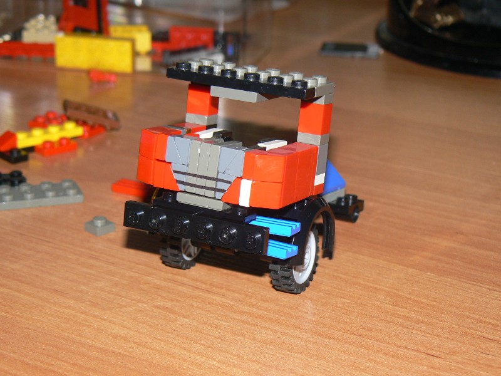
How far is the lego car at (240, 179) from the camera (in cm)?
43.5
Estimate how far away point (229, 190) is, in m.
0.41
